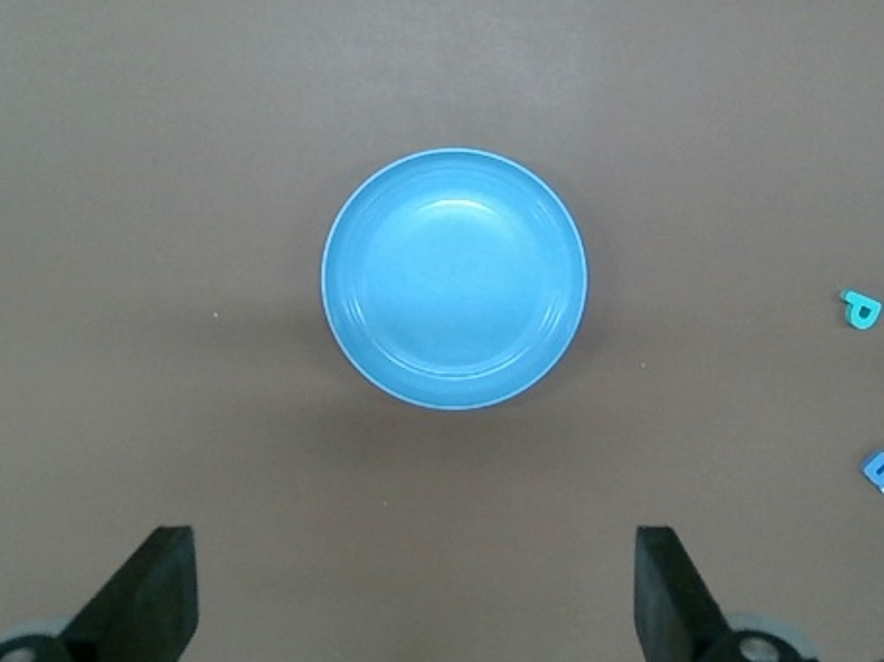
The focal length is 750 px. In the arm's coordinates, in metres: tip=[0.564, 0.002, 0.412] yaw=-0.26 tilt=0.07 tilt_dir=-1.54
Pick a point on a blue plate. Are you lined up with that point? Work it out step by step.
Blue plate: pixel (451, 262)
Spot straight below the gripper: (440, 258)
Offset right in the image: about 0.008 m
Offset up in the image: about -0.003 m
Image right, in the arm's axes = (cos(yaw), sin(yaw)) = (cos(-0.26), sin(-0.26)) = (0.966, -0.257)
Image up, in the arm's axes = (-sin(yaw), cos(yaw)) = (0.257, 0.966)
Move = offset right * image right + offset up * image up = 0.008 * (0.966, -0.257) + (-0.003) * (0.257, 0.966) = (0.007, -0.005) m
Goal = tip + move = (0.564, 0.002) + (0.007, -0.005) = (0.571, -0.003) m
Length of the move = sqrt(0.007^2 + (-0.005)^2) = 0.009 m
Lined up (within 0.02 m)? 0.009 < 0.02, so yes
